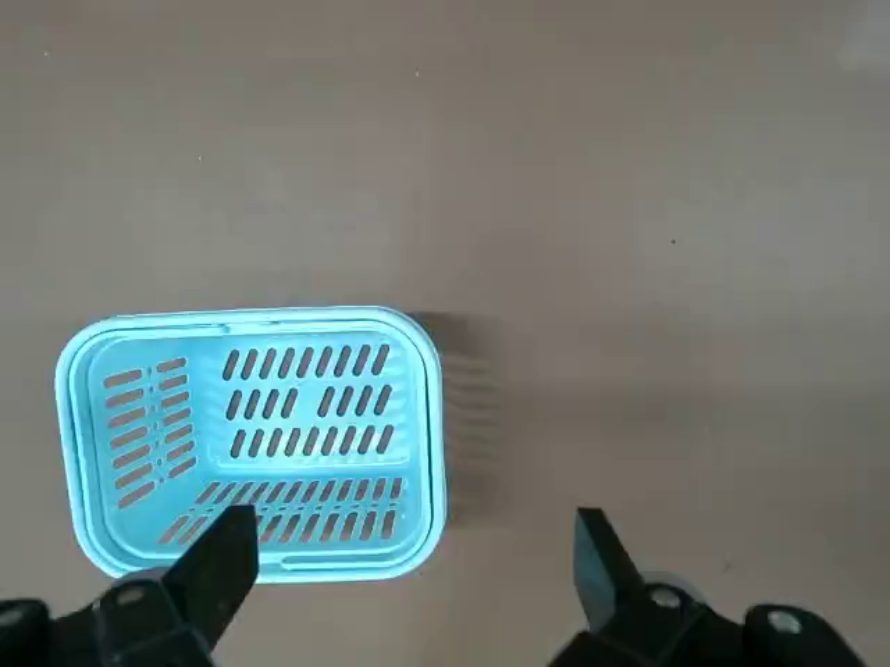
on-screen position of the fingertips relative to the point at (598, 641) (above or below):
Above
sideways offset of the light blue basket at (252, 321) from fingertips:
16 cm to the left
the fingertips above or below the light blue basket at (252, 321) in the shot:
Below
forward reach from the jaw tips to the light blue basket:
29 cm
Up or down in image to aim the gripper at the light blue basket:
Up
